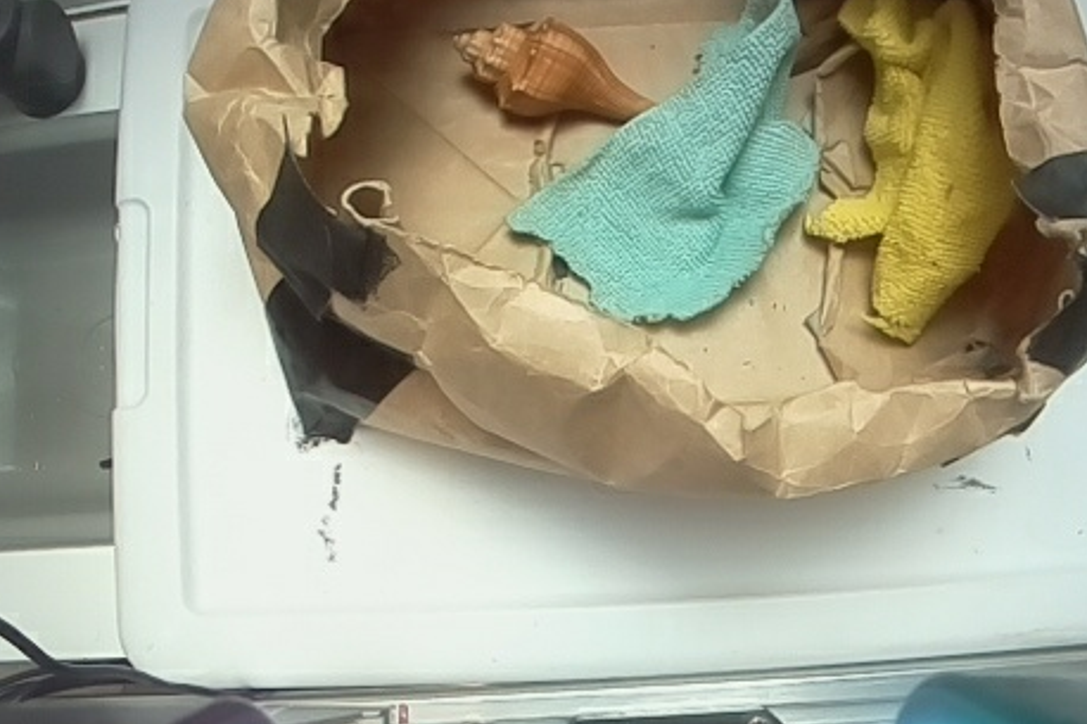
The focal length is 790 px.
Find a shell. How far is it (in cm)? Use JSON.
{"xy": [547, 74], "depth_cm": 27.8}
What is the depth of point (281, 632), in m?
0.292
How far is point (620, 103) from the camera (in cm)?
29.4
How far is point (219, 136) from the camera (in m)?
0.199
